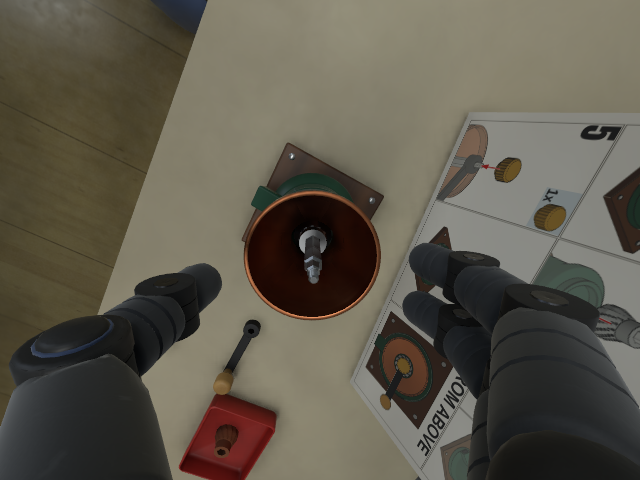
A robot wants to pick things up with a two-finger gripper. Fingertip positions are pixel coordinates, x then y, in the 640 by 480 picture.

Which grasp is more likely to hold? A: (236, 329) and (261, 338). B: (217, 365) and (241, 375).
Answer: B

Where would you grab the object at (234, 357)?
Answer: [[208, 360], [251, 371]]

